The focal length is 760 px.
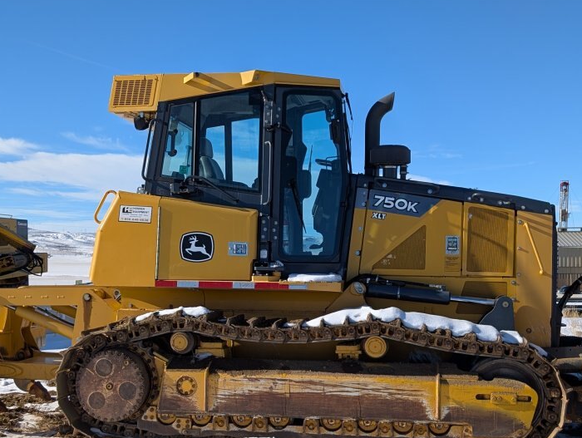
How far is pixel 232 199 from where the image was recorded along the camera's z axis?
6.82 m

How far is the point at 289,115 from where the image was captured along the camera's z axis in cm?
683

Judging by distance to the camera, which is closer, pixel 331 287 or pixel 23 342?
pixel 331 287

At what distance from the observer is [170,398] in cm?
640

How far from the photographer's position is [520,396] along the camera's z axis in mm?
5970

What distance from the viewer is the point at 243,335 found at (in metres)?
6.25

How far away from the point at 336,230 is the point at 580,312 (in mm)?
16416

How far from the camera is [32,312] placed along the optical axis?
7.23 metres

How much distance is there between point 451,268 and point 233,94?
2.55 metres

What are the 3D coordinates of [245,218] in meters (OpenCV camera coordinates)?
(-0.40, 0.00, 6.65)

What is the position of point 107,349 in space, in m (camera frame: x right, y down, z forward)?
(-1.58, 1.13, 6.51)

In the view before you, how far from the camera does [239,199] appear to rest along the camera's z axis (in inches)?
268

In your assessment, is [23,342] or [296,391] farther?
[23,342]

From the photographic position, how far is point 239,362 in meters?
6.49

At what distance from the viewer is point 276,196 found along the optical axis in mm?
6734

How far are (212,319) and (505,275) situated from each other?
8.99ft

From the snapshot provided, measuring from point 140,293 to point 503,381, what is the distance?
330cm

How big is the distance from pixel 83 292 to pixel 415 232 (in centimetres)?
311

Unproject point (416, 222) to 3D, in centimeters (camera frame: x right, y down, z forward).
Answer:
(115, 4, 693)

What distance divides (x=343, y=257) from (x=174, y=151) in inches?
72.2
